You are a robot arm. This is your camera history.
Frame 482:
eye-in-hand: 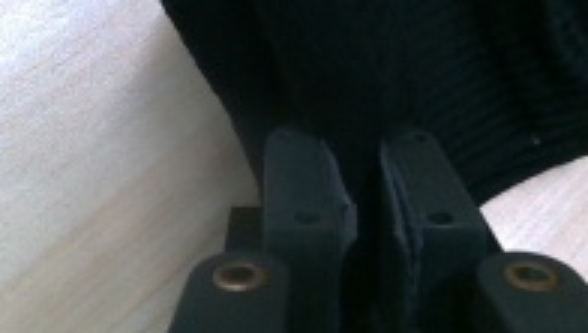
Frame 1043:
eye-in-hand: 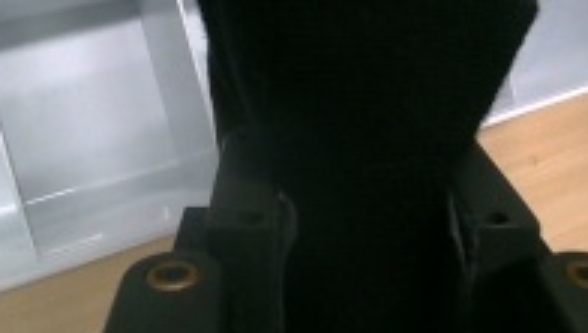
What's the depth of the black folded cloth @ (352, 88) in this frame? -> Approximately 8.2 cm.
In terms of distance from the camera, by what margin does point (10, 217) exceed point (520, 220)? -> Approximately 14.7 cm.
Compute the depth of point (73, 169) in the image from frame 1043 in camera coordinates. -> Approximately 24.1 cm.
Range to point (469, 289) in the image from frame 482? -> Approximately 7.9 cm.
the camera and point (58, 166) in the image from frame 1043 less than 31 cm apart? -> Yep.
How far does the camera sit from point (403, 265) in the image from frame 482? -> Approximately 8.3 cm.
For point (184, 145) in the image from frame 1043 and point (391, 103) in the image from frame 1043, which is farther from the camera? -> Point (184, 145) in the image from frame 1043.
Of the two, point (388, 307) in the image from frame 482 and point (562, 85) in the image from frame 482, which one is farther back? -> Point (562, 85) in the image from frame 482.
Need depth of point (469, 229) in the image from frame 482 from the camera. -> Approximately 7.8 cm.
